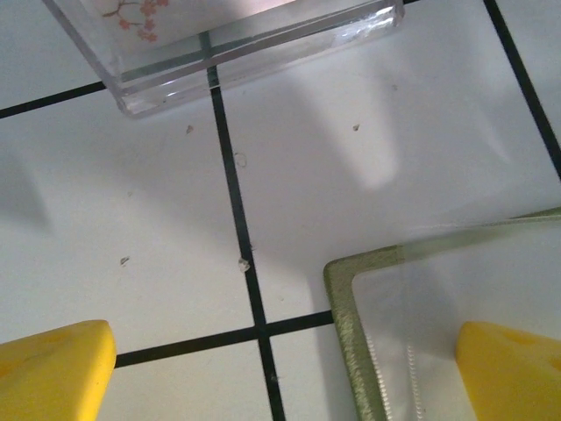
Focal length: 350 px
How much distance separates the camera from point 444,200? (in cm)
Approximately 10.6 centimeters.
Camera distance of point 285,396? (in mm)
Close to 101 millimeters.
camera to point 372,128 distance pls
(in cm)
I'd say 11.4 centimeters.
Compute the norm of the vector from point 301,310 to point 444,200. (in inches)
About 2.2 inches, straight-line.
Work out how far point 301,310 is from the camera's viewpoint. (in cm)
10.6 centimeters, roughly.
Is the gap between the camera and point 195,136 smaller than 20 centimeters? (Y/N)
Y
